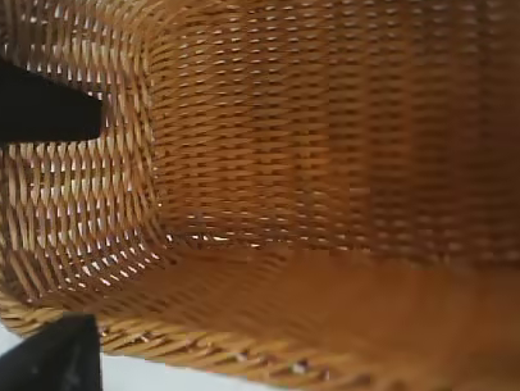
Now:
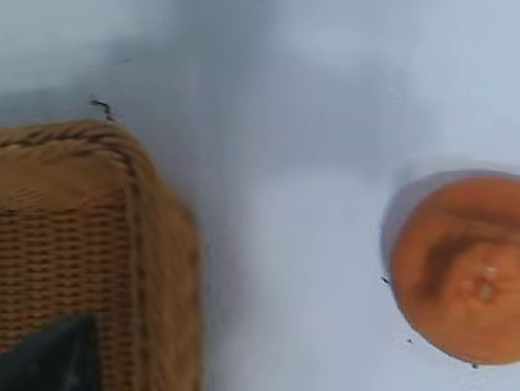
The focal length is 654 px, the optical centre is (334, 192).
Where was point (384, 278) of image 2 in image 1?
out of view
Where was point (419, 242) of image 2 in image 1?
out of view
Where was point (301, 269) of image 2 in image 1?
out of view
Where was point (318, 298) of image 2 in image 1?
out of view
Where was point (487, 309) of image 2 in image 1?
out of view
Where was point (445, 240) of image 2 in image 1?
out of view
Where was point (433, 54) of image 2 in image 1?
out of view
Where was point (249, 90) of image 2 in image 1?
out of view
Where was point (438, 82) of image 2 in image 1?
out of view
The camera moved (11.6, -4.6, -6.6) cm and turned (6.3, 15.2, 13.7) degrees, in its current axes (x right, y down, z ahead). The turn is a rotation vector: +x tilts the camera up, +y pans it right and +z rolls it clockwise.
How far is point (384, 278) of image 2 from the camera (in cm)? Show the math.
Match in image 1: out of view, so can't triangulate
Depth ≈ 32.4 cm
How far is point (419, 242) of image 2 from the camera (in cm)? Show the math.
Match in image 1: out of view, so can't triangulate
Depth ≈ 28.3 cm
